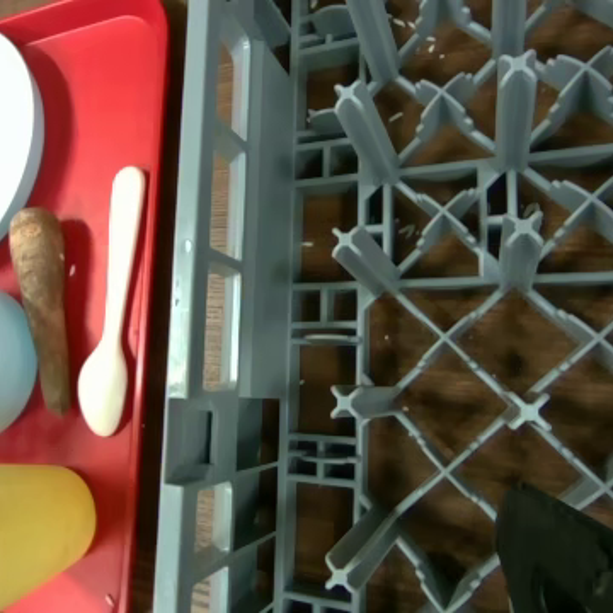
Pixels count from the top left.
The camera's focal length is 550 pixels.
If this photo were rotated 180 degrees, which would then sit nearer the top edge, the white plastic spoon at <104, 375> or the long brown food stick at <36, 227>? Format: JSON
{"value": "the white plastic spoon"}
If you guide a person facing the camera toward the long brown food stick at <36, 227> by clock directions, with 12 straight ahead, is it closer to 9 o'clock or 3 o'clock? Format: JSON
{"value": "3 o'clock"}
